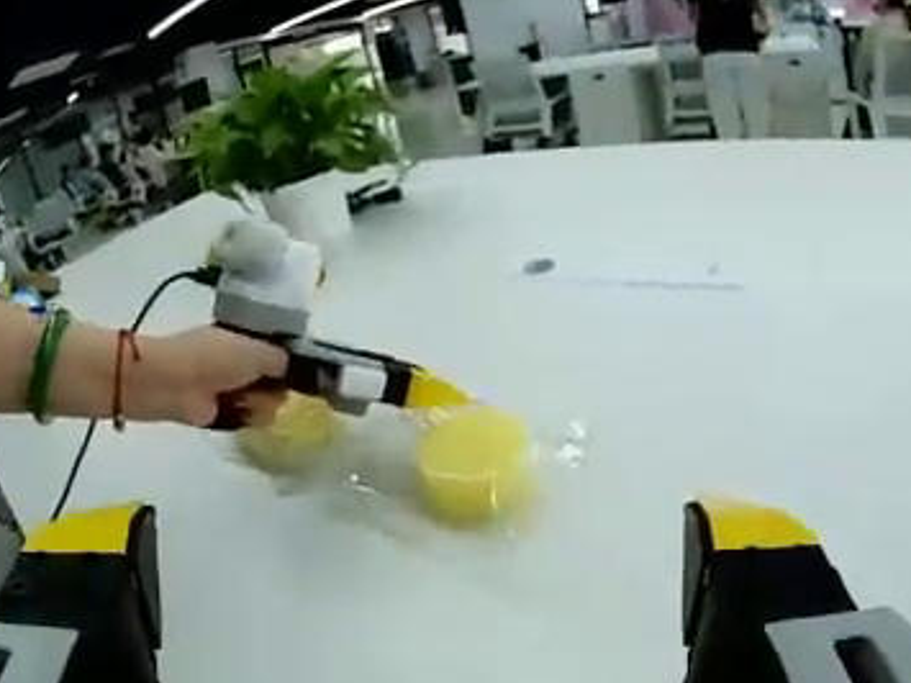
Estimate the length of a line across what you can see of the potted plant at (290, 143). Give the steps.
True size ≈ 26.6 cm
Endpoints: (261, 199), (335, 60)
Size in pixels = sqrt((335 - 261)^2 + (199 - 60)^2) = 157 px
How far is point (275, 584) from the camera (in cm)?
30.7
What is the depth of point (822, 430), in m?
0.286
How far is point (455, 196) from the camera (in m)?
1.023
